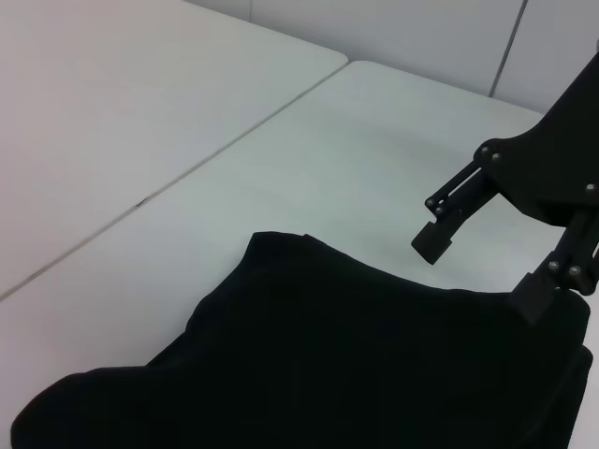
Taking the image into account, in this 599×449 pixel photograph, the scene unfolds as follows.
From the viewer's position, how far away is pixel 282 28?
87.2 centimetres

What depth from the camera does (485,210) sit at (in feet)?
1.776

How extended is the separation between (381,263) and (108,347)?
0.216 meters

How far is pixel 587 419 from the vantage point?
1.172ft

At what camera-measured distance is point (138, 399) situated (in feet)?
1.033

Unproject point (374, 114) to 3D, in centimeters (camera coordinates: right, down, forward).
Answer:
(9.7, -13.5, 67.9)

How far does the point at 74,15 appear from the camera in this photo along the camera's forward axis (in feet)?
2.601

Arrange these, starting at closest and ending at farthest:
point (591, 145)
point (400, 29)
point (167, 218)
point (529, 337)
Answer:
1. point (591, 145)
2. point (529, 337)
3. point (167, 218)
4. point (400, 29)

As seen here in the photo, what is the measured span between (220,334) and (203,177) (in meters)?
0.200

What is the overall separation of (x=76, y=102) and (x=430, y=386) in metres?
0.459

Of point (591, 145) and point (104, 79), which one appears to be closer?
point (591, 145)

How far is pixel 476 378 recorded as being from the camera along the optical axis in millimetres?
350

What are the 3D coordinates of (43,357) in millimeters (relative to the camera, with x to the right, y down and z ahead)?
(-148, 78, 342)

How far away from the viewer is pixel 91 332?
362mm

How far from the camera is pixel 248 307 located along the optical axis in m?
0.380

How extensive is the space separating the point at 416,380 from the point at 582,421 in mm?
108

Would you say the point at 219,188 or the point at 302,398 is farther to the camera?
the point at 219,188
